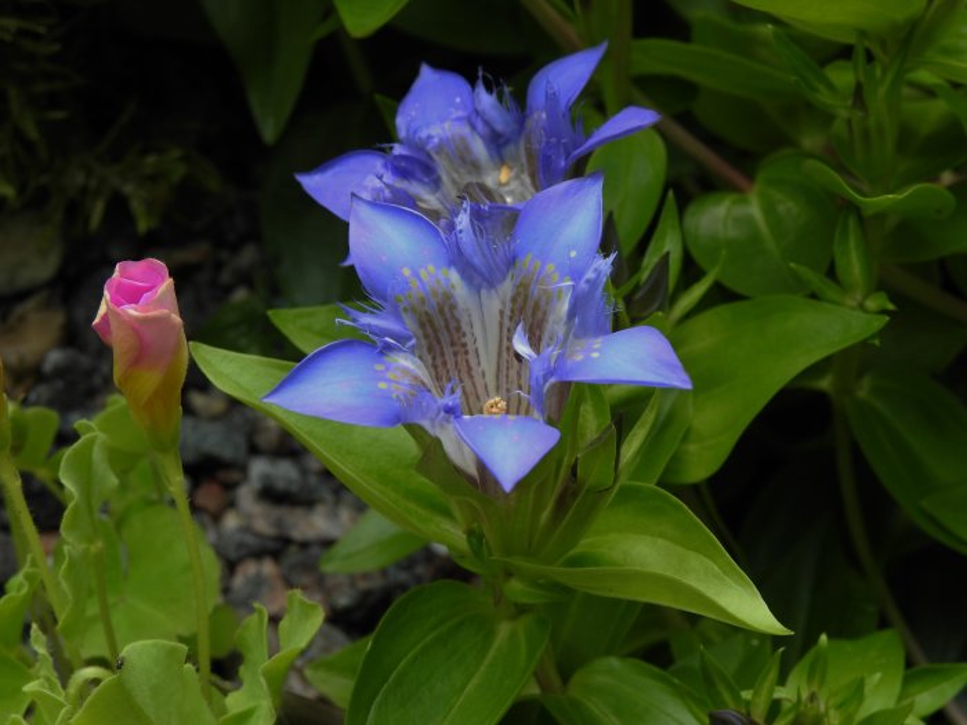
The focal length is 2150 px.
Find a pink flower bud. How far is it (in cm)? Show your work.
Position in the image: (145, 345)
Opposite edges: (131, 263), (163, 446)
Apparent size = sqrt((163 - 131)^2 + (446 - 263)^2) = 186 px
Physical size: about 2.6 cm
Depth = focal length * physical size / apparent size = 2150 * 2.6 / 186 = 30.1 cm
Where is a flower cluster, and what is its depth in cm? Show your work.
Position in the image: (477, 275)
Opposite edges: (452, 457), (506, 97)
Apparent size = sqrt((506 - 452)^2 + (457 - 97)^2) = 364 px
Physical size: about 5.2 cm
Depth = focal length * physical size / apparent size = 2150 * 5.2 / 364 = 30.7 cm
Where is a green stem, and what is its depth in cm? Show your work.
Position in the image: (194, 557)
Opposite edges: (171, 449), (207, 700)
Apparent size = sqrt((207 - 171)^2 + (700 - 449)^2) = 254 px
Physical size: about 3.7 cm
Depth = focal length * physical size / apparent size = 2150 * 3.7 / 254 = 31.3 cm
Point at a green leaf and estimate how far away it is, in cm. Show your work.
Position in the image: (656, 561)
Opposite edges: (507, 561), (786, 630)
Apparent size = sqrt((786 - 507)^2 + (630 - 561)^2) = 287 px
Physical size: about 4.2 cm
Depth = focal length * physical size / apparent size = 2150 * 4.2 / 287 = 31.5 cm
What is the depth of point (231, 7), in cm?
44.6
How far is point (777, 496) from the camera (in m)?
0.447
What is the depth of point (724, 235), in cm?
39.9
